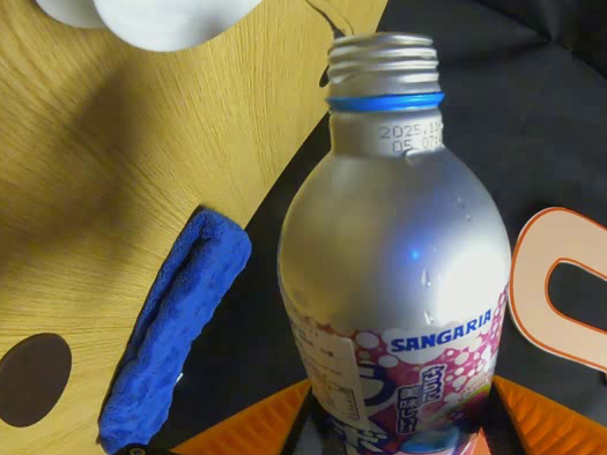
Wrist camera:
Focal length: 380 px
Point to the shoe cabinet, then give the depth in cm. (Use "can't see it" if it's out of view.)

can't see it

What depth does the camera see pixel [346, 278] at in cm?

7.5 cm

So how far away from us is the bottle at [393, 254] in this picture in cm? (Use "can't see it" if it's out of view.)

7.1 cm

